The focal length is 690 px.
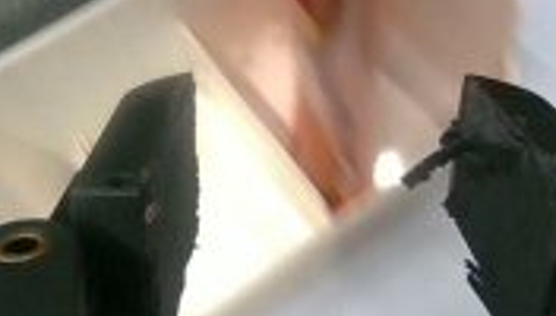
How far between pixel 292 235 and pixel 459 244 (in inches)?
3.18

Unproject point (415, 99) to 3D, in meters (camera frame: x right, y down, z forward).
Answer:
(0.075, -0.032, 0.376)

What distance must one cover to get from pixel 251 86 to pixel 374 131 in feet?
0.242

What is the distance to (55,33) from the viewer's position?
31.0 centimetres

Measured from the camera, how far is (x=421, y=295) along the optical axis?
32.7 cm

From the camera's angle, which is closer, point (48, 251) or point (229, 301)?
point (48, 251)

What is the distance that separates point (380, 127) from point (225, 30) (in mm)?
99

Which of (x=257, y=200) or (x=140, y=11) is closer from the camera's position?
(x=140, y=11)

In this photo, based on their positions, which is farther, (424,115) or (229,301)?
(424,115)

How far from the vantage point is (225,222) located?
1.162 feet

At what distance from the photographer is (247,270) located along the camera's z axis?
0.342 m

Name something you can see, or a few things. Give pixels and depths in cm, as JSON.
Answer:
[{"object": "tray", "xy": [48, 115], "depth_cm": 34.3}]

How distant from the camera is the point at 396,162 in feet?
1.185

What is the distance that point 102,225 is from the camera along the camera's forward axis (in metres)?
0.075

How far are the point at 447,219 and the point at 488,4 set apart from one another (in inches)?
4.16

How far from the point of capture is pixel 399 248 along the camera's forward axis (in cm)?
33.9

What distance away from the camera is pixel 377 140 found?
0.368 m

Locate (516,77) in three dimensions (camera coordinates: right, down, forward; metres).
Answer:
(0.131, -0.045, 0.378)
